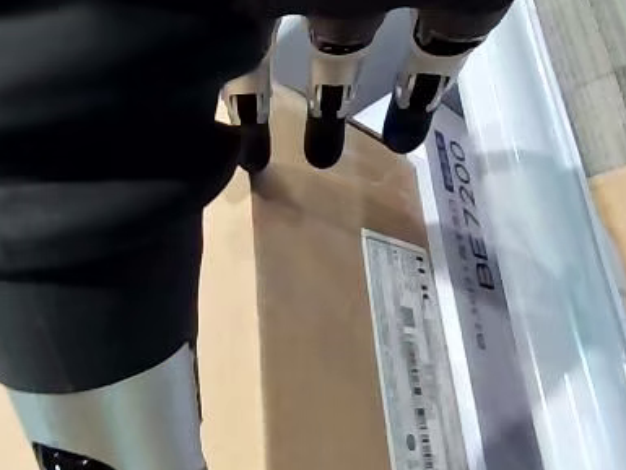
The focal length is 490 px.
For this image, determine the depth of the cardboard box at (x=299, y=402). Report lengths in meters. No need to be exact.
0.15 m from the camera.
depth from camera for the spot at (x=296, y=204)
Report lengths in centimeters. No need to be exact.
About 18 cm.
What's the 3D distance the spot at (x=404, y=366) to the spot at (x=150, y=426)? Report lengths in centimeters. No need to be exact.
Best guess: 14 cm.
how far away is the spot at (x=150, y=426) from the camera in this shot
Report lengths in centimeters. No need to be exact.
Roughly 6 cm from the viewpoint.
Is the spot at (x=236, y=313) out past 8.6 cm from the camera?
yes
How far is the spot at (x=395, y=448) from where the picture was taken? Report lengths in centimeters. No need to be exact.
Roughly 17 cm from the viewpoint.
